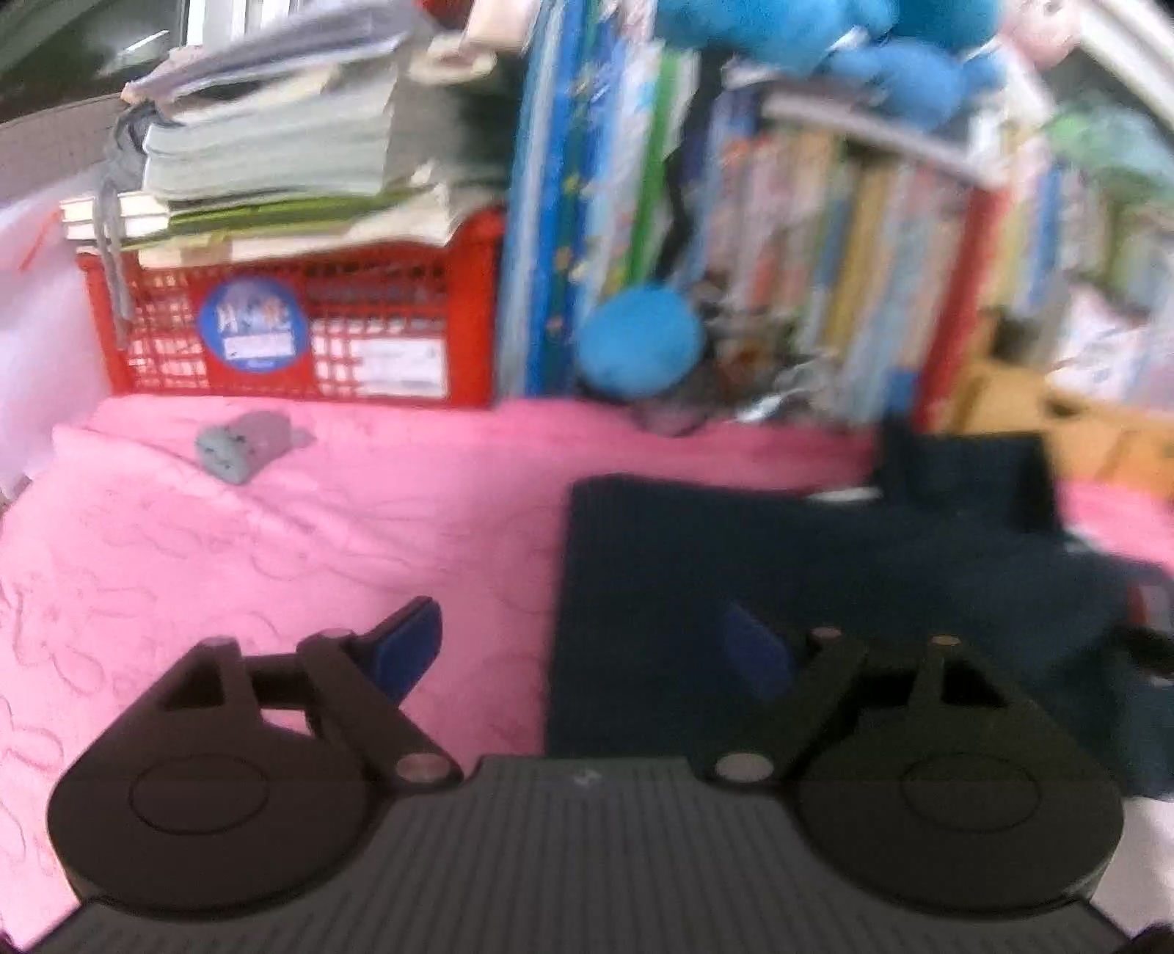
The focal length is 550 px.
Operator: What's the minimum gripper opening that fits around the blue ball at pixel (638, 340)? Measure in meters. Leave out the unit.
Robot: 0.084
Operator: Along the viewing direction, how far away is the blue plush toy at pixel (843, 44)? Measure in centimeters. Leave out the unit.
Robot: 26.8
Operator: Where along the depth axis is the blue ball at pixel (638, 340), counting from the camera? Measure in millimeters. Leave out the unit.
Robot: 328
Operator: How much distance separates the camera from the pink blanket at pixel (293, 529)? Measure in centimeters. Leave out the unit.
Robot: 26.3
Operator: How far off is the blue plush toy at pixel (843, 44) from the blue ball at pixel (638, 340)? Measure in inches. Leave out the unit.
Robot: 10.9
